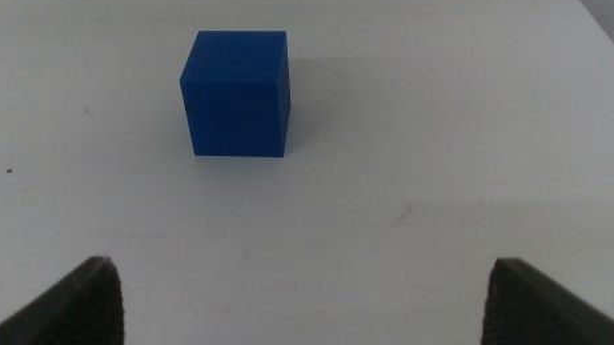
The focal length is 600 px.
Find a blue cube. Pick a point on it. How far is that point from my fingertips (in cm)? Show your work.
Where the fingertips would meet: pixel (301, 302), depth: about 11.9 cm
Blue cube: pixel (236, 85), depth: about 30.6 cm
Forward = object depth - fingertip depth = 30.6 - 11.9 = 18.7 cm
Right of the fingertips: about -2.1 cm
Down from the fingertips: about -6.0 cm
Total distance = sqrt(forward^2 + right^2 + down^2) = sqrt(18.7^2 + (-2.1)^2 + (-6.0)^2) = 19.8 cm
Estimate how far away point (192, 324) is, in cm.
25.3
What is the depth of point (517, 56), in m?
0.395
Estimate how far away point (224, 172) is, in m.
0.327
